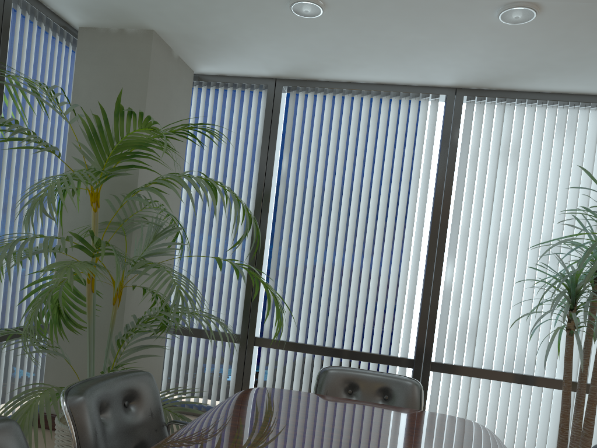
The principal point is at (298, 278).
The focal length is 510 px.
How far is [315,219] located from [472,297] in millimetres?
1501

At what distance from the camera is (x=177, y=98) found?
4.26 metres

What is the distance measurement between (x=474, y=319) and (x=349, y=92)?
2.20 meters

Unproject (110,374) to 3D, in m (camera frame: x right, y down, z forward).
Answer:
(-0.90, 0.46, 2.45)

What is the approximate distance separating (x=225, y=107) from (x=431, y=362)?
9.49 feet

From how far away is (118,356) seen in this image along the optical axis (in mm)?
3822

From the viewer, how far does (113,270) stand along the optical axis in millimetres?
3820

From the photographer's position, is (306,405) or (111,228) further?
(111,228)

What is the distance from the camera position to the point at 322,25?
3.39 m

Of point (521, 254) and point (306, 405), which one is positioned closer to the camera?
point (306, 405)

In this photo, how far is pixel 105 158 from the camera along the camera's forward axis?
9.70 ft

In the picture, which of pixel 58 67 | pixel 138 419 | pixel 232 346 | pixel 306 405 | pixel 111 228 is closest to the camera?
pixel 138 419

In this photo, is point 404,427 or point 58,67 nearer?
point 404,427

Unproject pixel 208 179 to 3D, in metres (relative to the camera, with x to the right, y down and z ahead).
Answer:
(-0.47, -0.52, 2.67)

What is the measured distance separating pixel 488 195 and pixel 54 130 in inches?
138

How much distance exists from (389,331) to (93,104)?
2.95m

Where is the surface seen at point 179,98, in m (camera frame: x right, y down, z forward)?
(-1.00, -1.51, 4.30)

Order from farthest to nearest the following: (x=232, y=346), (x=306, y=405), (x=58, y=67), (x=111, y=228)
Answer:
(x=232, y=346)
(x=58, y=67)
(x=111, y=228)
(x=306, y=405)

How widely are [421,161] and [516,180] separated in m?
0.78

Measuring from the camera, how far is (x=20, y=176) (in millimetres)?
3660

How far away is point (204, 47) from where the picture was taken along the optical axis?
3.96 m

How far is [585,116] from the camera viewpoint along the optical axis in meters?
4.13

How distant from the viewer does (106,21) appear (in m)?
3.70
